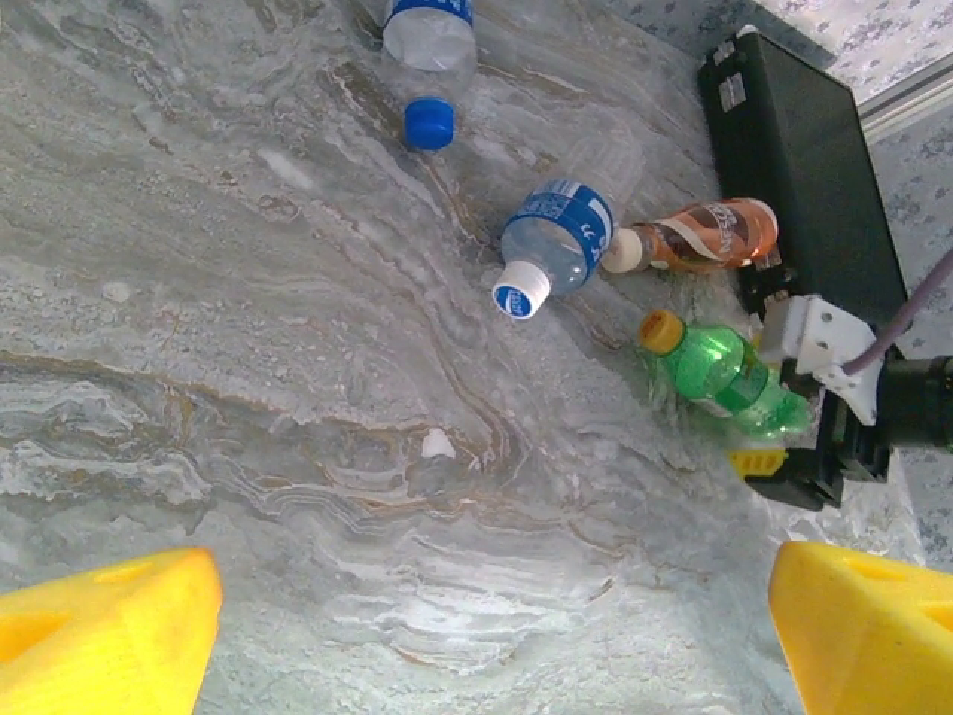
<question>In OpenGL-style texture coordinates with v = 0 at the bottom of the image, which has the smaller v, the brownish-orange bottle @ (733, 231) or the green bottle @ (716, 368)? Answer in JSON.</question>
<answer>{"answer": "the green bottle"}</answer>
<question>Sorting the image centre and the yellow cap @ (663, 328) by x descending, which comes first, the centre or the object? Answer in JSON.</question>
<answer>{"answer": "the object"}</answer>
<question>Sweeping your eyes across from the left edge, would the green bottle @ (716, 368) be seen before or after the midpoint? Answer in JSON.</question>
<answer>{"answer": "after"}</answer>
<question>Which of the gripper's sides, right or left, faces away from the yellow cap @ (663, 328) from the wrist camera's view? Answer in JSON.</question>
<answer>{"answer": "left"}</answer>
